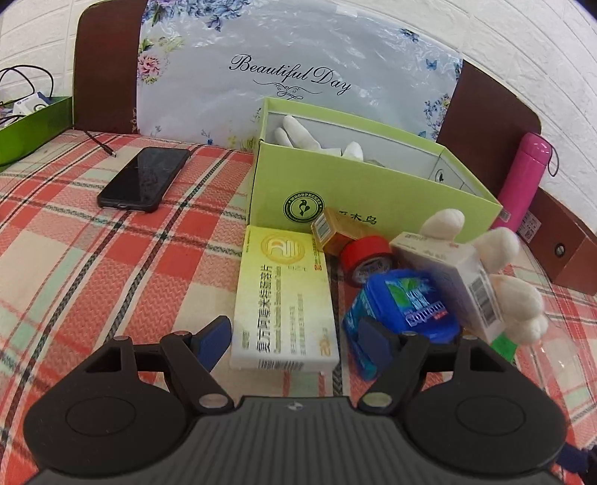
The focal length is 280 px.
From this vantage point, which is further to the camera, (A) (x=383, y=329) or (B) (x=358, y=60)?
(B) (x=358, y=60)

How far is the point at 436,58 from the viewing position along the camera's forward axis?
286mm

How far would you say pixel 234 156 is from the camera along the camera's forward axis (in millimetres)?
367

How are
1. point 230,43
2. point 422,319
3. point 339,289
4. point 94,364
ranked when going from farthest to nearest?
point 230,43 → point 339,289 → point 422,319 → point 94,364

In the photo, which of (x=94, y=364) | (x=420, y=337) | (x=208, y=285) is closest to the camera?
(x=94, y=364)

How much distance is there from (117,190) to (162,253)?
108mm

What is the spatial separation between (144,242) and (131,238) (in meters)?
0.015

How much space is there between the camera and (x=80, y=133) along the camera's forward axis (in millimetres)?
358

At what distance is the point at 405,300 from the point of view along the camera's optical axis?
153mm

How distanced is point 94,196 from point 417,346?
315 millimetres

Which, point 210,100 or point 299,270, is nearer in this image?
point 299,270

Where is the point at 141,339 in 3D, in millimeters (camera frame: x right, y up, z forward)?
(-100, -57, 155)

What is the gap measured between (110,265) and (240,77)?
0.306 metres

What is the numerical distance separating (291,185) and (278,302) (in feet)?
0.328

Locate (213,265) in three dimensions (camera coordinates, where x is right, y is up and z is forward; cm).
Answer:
(-6.5, -1.1, 21.6)

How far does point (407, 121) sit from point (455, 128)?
0.280ft

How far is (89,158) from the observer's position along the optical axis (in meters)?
0.294

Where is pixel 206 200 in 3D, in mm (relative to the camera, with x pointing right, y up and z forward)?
(-91, 54, 274)

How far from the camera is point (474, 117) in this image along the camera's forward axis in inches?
13.15

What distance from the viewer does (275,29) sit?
0.937 feet

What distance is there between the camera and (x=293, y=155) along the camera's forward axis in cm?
20.6

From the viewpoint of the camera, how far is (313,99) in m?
0.352

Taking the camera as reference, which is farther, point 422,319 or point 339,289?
point 339,289
